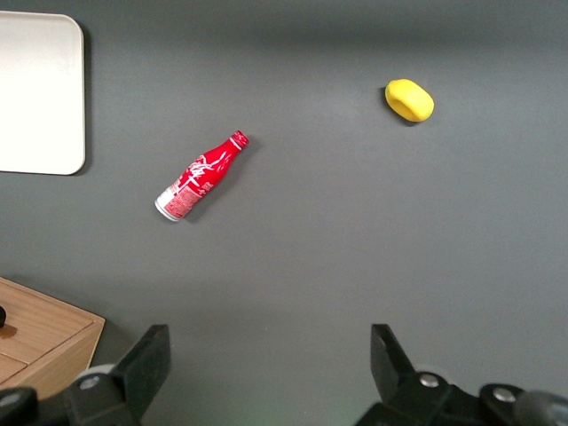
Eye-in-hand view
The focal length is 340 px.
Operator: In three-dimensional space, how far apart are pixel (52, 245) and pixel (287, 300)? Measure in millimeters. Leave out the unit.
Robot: 434
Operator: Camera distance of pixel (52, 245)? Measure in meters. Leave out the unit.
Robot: 0.612
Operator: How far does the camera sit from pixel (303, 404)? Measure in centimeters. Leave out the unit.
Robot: 63.7
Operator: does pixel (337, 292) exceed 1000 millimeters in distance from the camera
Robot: no
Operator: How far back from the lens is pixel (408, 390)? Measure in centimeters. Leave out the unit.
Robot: 9.2
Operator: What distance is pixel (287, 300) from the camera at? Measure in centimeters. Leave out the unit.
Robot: 61.4
